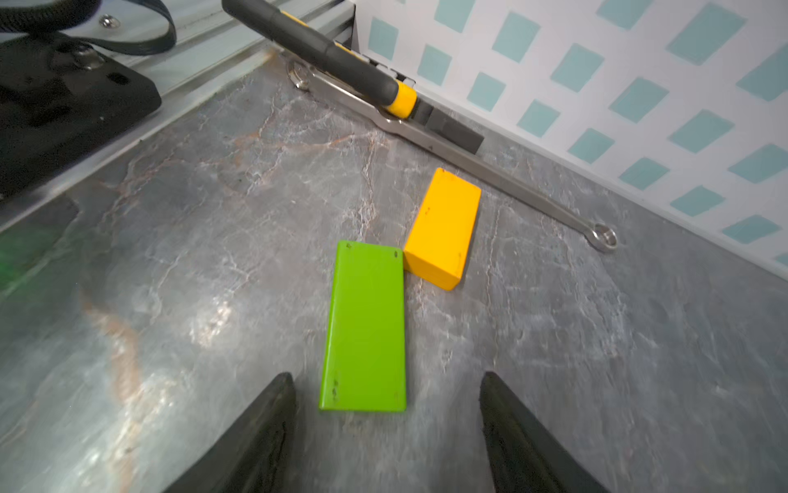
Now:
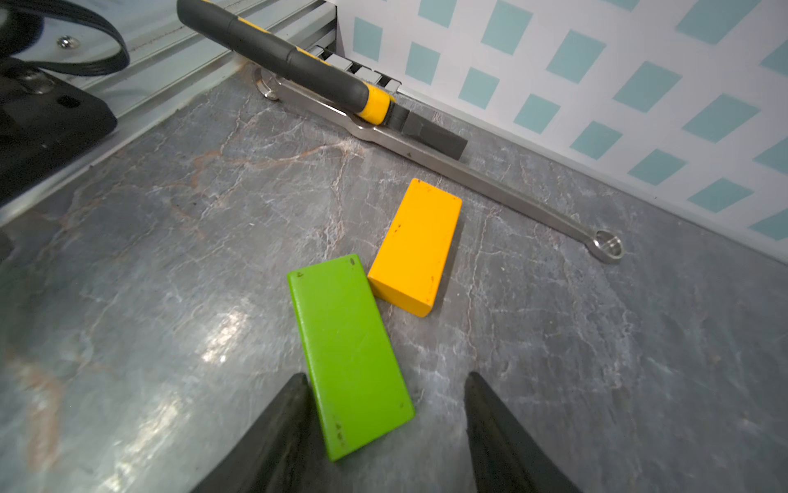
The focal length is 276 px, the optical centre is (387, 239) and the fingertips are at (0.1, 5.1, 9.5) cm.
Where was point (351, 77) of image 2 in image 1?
[382, 73]
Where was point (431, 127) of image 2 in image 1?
[453, 123]
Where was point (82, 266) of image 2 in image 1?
[144, 230]
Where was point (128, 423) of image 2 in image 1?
[199, 369]
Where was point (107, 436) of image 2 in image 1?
[181, 379]
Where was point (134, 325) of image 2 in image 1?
[196, 285]
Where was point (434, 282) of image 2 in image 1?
[461, 258]
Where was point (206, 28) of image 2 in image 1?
[249, 18]
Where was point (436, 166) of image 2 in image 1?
[455, 159]
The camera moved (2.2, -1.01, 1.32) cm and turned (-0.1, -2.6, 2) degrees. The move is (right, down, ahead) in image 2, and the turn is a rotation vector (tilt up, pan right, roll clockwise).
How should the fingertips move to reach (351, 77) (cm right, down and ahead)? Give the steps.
Match in image 1: (382, 73)
Lens distortion: small
Without the rotation = (382, 73) rotated by (0.1, 2.6, -2) degrees = (389, 72)
Shift in x = 389 - 351 = 38 px
Pixels from centre = 389 - 387 = 2 px
Depth = (focal length * move right - pixels from centre * move ahead) / shift = (276 * 2.2 - 2 * 1.32) / 38 = (607.2 - 2.64) / 38 = 604.56 / 38 = 15.9 cm
Right of the camera: about -2.1 cm
Down from the camera: about -8.7 cm
From the fingertips = (right, down, depth) - fingertips = (-2.1, -8.7, 15.9) - (0.1, 5.1, 9.5) = (-2.2, -13.8, 6.4) cm
Would the fingertips close on that exact spot? no
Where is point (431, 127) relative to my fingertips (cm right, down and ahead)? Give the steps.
Match in image 1: (453, 123)
Lens distortion: small
Without the rotation = (453, 123) rotated by (0.1, 2.6, -2) degrees = (462, 119)
Shift in x = 462 - 431 = 31 px
Pixels from centre = 462 - 387 = 75 px
Depth = (focal length * move right - pixels from centre * move ahead) / shift = (276 * 2.2 - 75 * 1.32) / 31 = (607.2 - 99) / 31 = 508.2 / 31 = 16.4 cm
Right of the camera: about 2.7 cm
Down from the camera: about -6.2 cm
From the fingertips = (right, down, depth) - fingertips = (2.7, -6.2, 16.4) - (0.1, 5.1, 9.5) = (2.6, -11.3, 6.9) cm
Would the fingertips close on that exact spot? no
